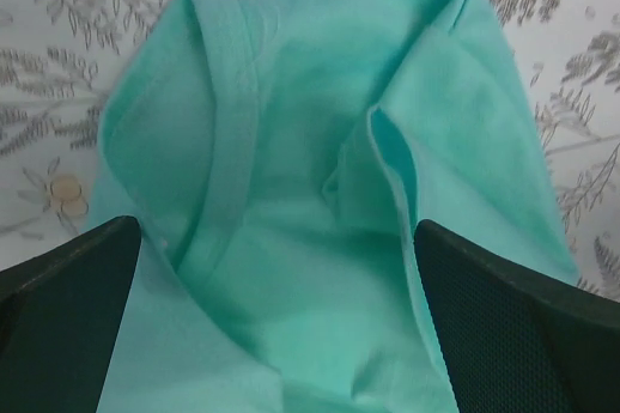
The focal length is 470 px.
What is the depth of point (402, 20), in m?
0.171
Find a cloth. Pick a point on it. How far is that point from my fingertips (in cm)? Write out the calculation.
Where the fingertips would meet: pixel (273, 230), depth ≈ 14.9 cm
Cloth: pixel (285, 127), depth ≈ 17.7 cm
Ahead = object depth - fingertip depth = 17.7 - 14.9 = 2.8 cm
Right of the fingertips ≈ 0.4 cm
Down from the fingertips ≈ -3.5 cm
Straight-line distance = √(ahead² + right² + down²) = √(2.8² + 0.4² + (-3.5)²) = 4.5 cm
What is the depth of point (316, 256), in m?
0.193
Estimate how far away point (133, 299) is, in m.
0.168
